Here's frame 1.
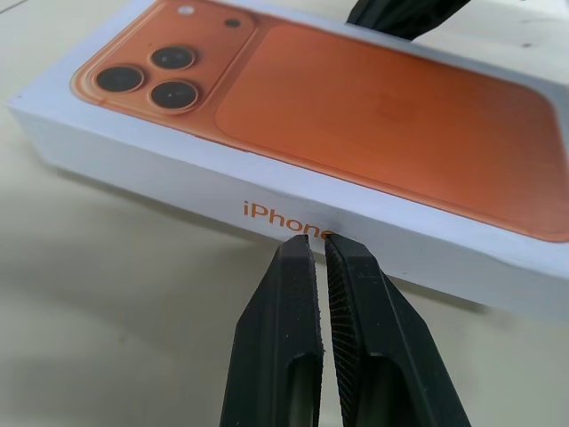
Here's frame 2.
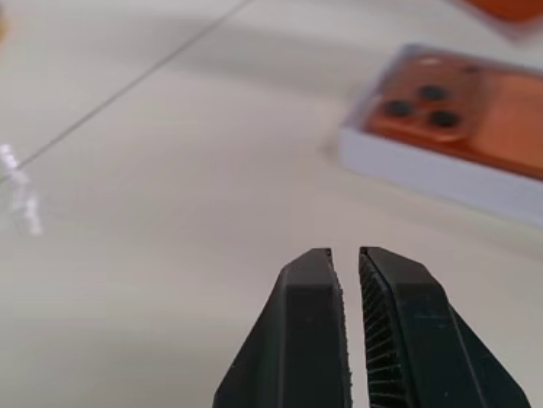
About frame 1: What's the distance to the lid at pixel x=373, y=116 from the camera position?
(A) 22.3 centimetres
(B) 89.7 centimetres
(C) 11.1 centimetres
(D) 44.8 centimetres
C
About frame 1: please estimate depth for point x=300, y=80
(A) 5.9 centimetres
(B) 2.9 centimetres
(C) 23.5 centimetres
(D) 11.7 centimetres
D
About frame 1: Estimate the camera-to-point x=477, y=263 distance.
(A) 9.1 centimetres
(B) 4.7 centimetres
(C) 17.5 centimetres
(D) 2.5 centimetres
A
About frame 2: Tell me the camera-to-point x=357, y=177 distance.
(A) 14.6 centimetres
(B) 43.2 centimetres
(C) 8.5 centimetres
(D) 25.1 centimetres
D
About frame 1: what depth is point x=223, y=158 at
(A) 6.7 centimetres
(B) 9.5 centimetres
B
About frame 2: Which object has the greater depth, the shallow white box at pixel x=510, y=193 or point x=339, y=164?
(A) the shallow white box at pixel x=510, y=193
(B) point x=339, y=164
B
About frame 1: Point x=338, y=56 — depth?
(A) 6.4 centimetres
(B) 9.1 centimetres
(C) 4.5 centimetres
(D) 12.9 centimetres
D
